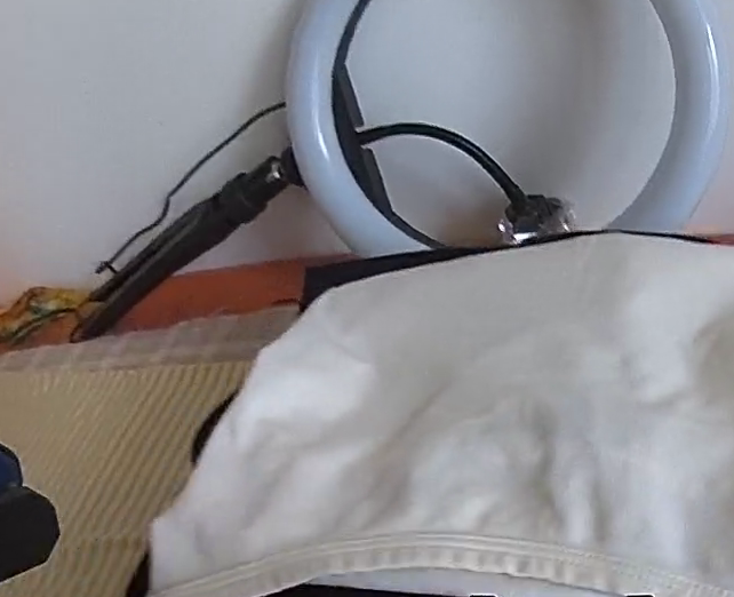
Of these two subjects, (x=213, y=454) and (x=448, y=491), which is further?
(x=213, y=454)

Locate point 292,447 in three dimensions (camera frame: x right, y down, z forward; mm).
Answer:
(-26, 49, 231)

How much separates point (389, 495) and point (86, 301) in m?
0.478

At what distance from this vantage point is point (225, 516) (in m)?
0.210

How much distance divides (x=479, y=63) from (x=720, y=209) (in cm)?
18.4

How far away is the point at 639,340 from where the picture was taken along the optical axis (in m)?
0.221

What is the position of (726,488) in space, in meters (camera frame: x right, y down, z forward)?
(0.097, 0.050, 0.167)

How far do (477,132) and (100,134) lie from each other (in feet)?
0.972

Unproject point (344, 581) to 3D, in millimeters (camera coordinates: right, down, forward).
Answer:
(-8, 76, 182)

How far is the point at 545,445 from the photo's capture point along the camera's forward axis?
0.196 m

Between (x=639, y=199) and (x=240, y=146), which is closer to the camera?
(x=639, y=199)

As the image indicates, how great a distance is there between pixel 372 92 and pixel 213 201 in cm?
12.9

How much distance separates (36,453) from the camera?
0.420 metres

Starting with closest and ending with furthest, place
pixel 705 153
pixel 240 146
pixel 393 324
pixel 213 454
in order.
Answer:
1. pixel 213 454
2. pixel 393 324
3. pixel 705 153
4. pixel 240 146

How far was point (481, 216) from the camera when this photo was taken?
0.448 metres

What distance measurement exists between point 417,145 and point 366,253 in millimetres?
73

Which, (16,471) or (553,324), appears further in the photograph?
(553,324)

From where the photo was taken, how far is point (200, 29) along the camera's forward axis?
0.452m

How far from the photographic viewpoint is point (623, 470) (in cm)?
18.0

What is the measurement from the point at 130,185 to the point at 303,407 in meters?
0.365

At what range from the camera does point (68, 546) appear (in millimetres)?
334

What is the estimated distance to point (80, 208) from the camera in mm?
567

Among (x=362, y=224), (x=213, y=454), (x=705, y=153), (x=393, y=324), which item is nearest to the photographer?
(x=213, y=454)
